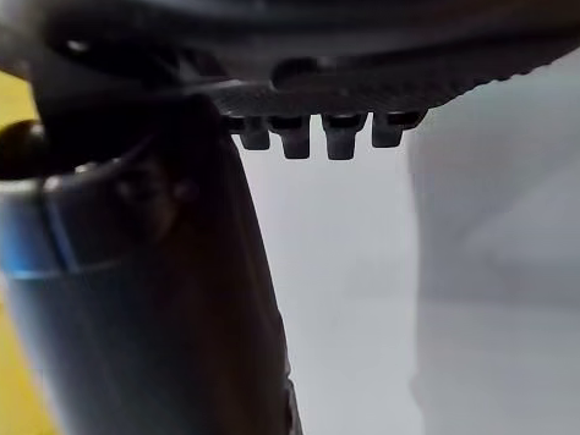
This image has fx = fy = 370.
pixel (488, 65) camera distance: 6 cm.
pixel (4, 26) z-depth: 5 cm.
pixel (214, 14) distance from lens: 5 cm.
depth at pixel (258, 354): 7 cm.
camera depth of pixel (141, 146): 5 cm.
pixel (202, 12) distance from viewpoint: 5 cm.
sensor-to-pixel (514, 70) distance: 7 cm.
